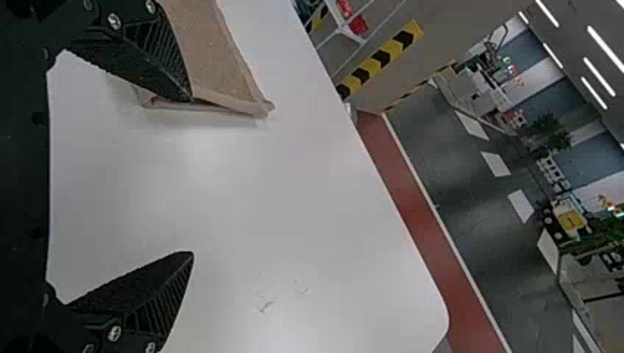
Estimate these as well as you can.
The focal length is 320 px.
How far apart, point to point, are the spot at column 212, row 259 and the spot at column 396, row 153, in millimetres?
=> Approximately 2839 millimetres
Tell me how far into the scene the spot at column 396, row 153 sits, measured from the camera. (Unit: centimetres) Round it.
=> Approximately 296 centimetres
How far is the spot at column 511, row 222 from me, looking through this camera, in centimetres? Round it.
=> Approximately 484 centimetres
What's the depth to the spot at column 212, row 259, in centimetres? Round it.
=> Approximately 26 centimetres
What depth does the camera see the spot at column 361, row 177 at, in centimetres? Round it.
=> Approximately 50 centimetres
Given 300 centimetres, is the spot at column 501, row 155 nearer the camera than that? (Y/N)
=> N
